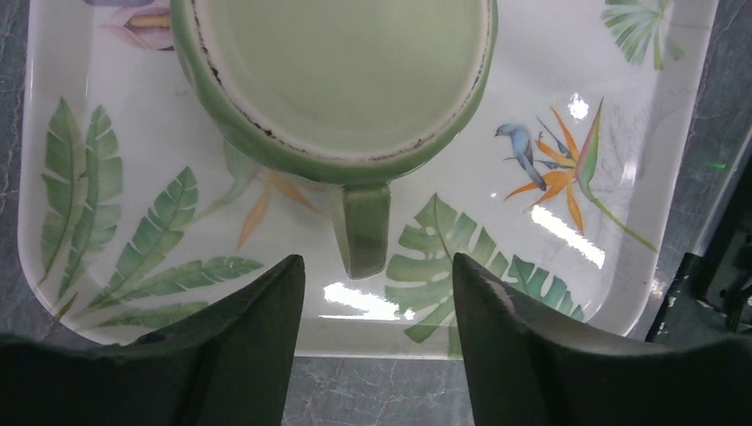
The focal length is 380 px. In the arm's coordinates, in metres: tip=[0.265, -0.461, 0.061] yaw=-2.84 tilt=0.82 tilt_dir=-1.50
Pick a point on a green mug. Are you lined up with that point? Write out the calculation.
Green mug: at (338, 83)
Where the gripper would land if lowered vertically: (377, 262)
Gap right in the image ≈ -0.022 m
Gap up in the image ≈ 0.054 m
Image right, in the arm's axes = (cos(yaw), sin(yaw)) = (cos(-2.84), sin(-2.84)) = (-0.955, -0.297)
Image up, in the arm's axes = (-sin(yaw), cos(yaw)) = (0.297, -0.955)
Move = gap right * image right + gap up * image up = -0.022 * (-0.955, -0.297) + 0.054 * (0.297, -0.955) = (0.037, -0.045) m
New position = tip + move = (0.265, -0.461) + (0.037, -0.045) = (0.302, -0.506) m
Distance to move = sqrt(0.037^2 + (-0.045)^2) = 0.058 m
Lined up (within 0.02 m)? 0.058 >= 0.02, so no
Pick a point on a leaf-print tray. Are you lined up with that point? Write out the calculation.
Leaf-print tray: at (160, 221)
Where the gripper would land if lowered vertically: (377, 262)
Gap right in the image ≈ -0.088 m
Gap up in the image ≈ 0.015 m
Image right, in the arm's axes = (cos(yaw), sin(yaw)) = (cos(-2.84), sin(-2.84)) = (-0.955, -0.297)
Image up, in the arm's axes = (-sin(yaw), cos(yaw)) = (0.297, -0.955)
Move = gap right * image right + gap up * image up = -0.088 * (-0.955, -0.297) + 0.015 * (0.297, -0.955) = (0.088, 0.012) m
New position = tip + move = (0.265, -0.461) + (0.088, 0.012) = (0.353, -0.449) m
Distance to move = sqrt(0.088^2 + 0.012^2) = 0.089 m
Lined up (within 0.02 m)? 0.089 >= 0.02, so no
